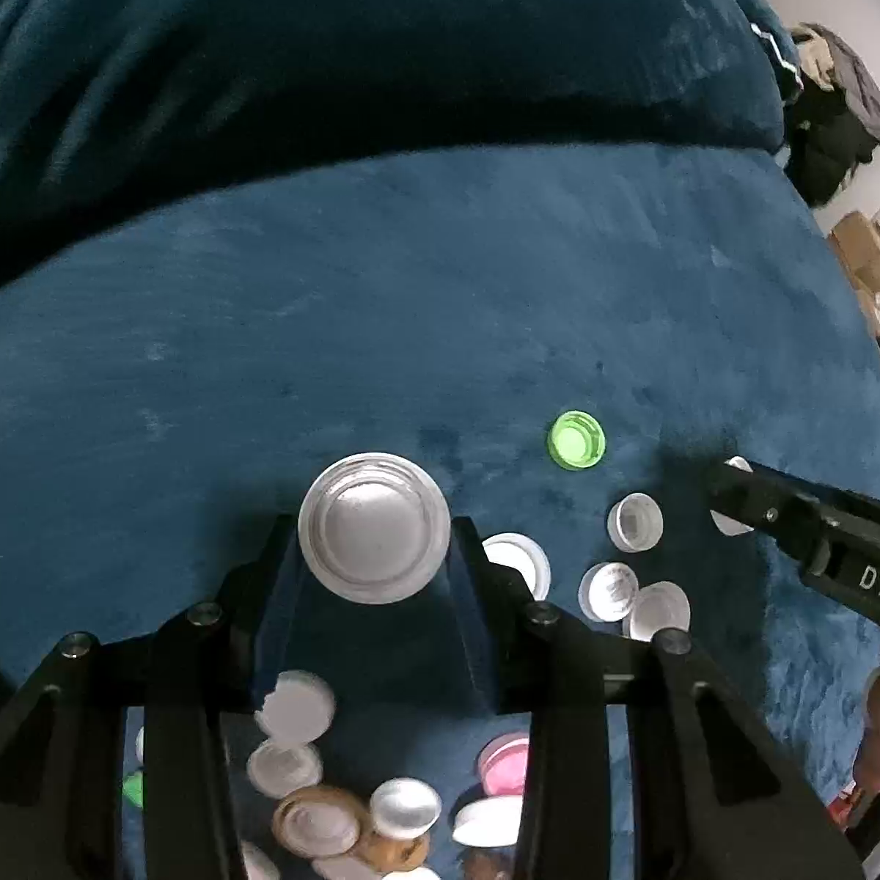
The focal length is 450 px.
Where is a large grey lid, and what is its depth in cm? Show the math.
Location: (373, 526)
Edge pixels: (374, 453), (374, 604)
Size in pixels = 604 - 453 = 151 px
True size ~ 4.4 cm
Depth = focal length * true size / size in pixels = 450 * 4.4 / 151 = 13.1 cm
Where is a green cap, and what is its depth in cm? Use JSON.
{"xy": [576, 438], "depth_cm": 23.7}
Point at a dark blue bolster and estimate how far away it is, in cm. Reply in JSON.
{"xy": [308, 59], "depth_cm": 21.2}
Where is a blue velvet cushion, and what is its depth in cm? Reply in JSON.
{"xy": [308, 308], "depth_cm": 25.6}
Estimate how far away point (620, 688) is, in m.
0.060
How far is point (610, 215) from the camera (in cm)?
32.4
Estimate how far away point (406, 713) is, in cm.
17.6
